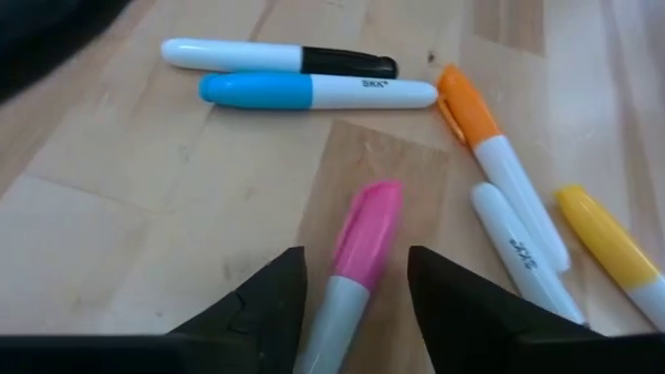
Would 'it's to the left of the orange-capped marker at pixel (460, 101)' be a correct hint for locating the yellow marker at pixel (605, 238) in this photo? no
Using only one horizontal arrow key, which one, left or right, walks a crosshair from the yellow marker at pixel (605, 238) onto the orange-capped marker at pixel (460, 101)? left
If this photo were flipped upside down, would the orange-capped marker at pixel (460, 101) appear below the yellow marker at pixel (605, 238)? yes
